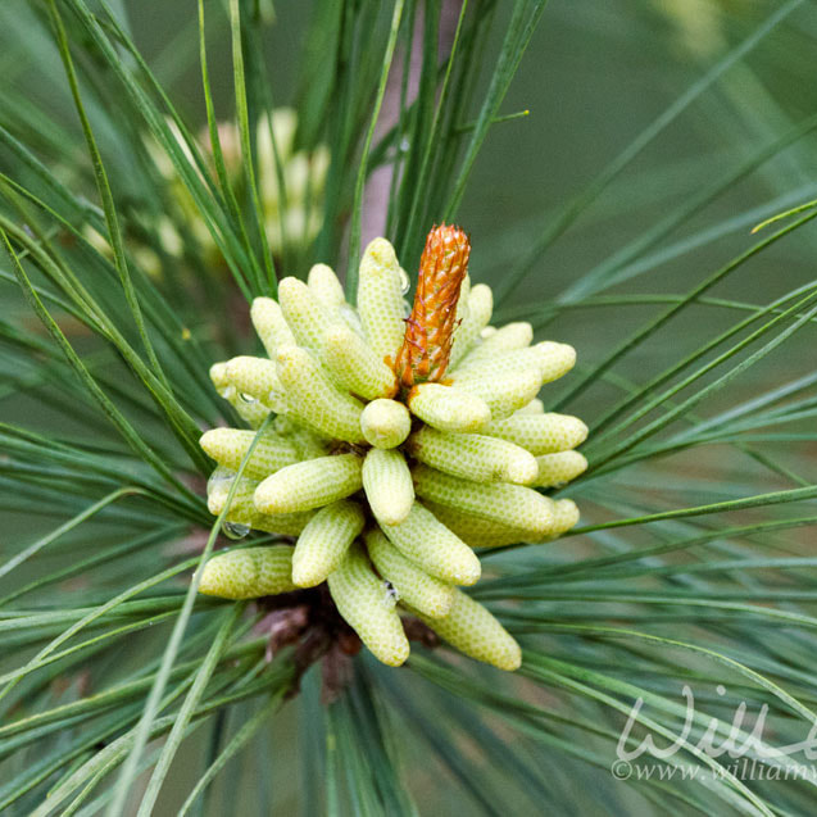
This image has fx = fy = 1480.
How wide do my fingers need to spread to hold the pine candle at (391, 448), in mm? 53 mm
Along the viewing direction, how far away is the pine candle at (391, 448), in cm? 20.4 cm
